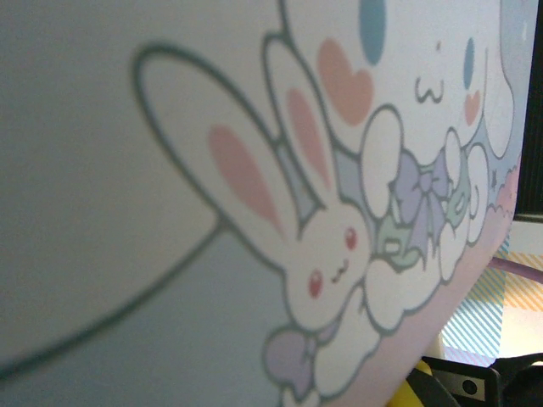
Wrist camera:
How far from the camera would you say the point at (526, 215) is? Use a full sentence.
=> The distance between the lens and the point at (526, 215) is 35.2 cm.
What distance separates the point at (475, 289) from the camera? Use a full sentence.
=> The point at (475, 289) is at a depth of 55.6 cm.
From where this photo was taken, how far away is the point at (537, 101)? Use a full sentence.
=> Seen from the camera, the point at (537, 101) lies at a depth of 33.8 cm.
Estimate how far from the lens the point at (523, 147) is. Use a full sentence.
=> As far as I can tell, the point at (523, 147) is 34.8 cm from the camera.
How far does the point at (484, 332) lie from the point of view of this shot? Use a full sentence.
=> In camera coordinates, the point at (484, 332) has a depth of 54.6 cm.
